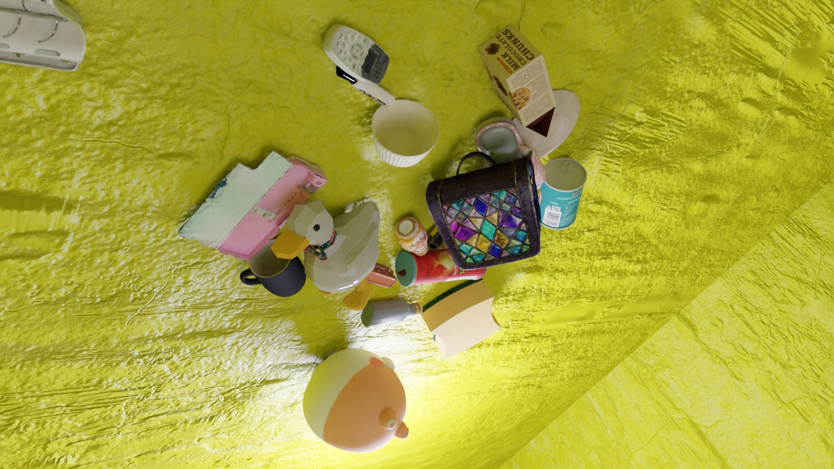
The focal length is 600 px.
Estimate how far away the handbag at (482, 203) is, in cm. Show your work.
Edges: (478, 151), (478, 268)
Physical size across the view ≈ 23.3 cm
Size in the image = 268 - 151 = 117 px
Distance from the camera = focal length × physical size / size in the image = 600 × 23.3 / 117 = 119.5 cm
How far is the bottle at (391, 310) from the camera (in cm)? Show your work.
Edges: (361, 315), (421, 306)
Physical size across the view ≈ 15.6 cm
Size in the image = √((421 - 361)² + (315 - 306)²) = 61 px
Distance from the camera = focal length × physical size / size in the image = 600 × 15.6 / 61 = 153.4 cm
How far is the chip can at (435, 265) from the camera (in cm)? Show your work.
Edges: (394, 272), (486, 269)
Physical size across the view ≈ 21.6 cm
Size in the image = √((486 - 394)² + (272 - 269)²) = 92 px
Distance from the camera = focal length × physical size / size in the image = 600 × 21.6 / 92 = 140.9 cm
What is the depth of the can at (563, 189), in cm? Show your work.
Edges: (568, 158), (555, 230)
Physical size across the view ≈ 17.1 cm
Size in the image = √((568 - 555)² + (230 - 158)²) = 73 px
Distance from the camera = focal length × physical size / size in the image = 600 × 17.1 / 73 = 140.5 cm
